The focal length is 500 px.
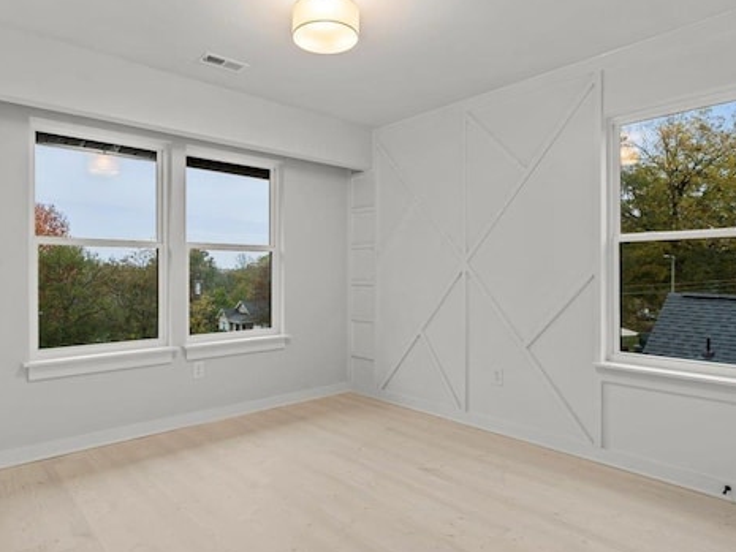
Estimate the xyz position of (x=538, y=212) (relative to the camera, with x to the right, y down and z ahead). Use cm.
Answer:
(124, -47, 378)

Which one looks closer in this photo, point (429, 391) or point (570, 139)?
point (570, 139)

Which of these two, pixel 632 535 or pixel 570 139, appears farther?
pixel 570 139

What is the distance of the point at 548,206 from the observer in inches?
147

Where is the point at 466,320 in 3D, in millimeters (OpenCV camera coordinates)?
(798, 364, 4241)

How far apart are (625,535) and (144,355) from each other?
3.20 meters

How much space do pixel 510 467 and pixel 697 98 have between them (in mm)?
2525

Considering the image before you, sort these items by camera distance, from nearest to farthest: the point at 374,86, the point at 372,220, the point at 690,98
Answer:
the point at 690,98 → the point at 374,86 → the point at 372,220

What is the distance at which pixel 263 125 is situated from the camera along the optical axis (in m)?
4.10

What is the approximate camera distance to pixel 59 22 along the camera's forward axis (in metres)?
2.75

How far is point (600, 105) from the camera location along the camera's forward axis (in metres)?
3.46

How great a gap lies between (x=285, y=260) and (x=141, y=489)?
94.6 inches

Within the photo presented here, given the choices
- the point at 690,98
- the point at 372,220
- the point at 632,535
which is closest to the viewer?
the point at 632,535

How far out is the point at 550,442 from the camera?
3714mm

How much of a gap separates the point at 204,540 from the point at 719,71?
373 centimetres

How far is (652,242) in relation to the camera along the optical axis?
338 centimetres

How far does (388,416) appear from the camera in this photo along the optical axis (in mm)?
4363

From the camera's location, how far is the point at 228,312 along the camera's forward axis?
4399 millimetres

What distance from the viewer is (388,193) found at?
192 inches

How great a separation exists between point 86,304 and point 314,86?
2.37 metres

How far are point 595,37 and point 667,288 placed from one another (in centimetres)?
163

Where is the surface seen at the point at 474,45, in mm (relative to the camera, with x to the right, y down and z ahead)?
(663, -1469, 3221)
